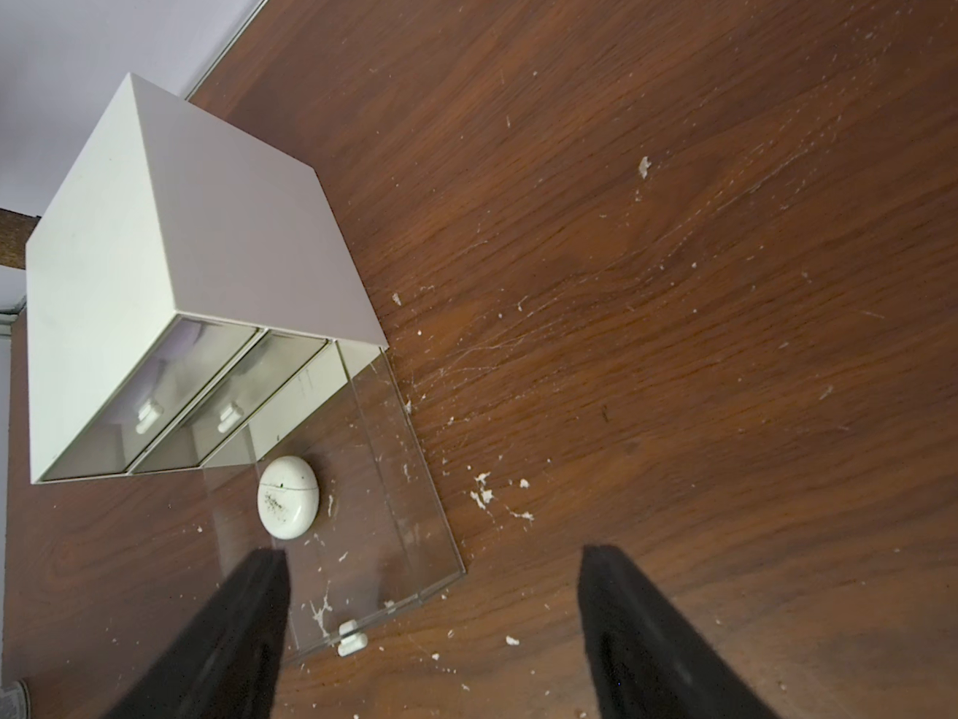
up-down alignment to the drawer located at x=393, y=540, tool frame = 17.2 centimetres down.
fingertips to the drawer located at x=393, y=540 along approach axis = 14.5 centimetres.
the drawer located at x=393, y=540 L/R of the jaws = Left.
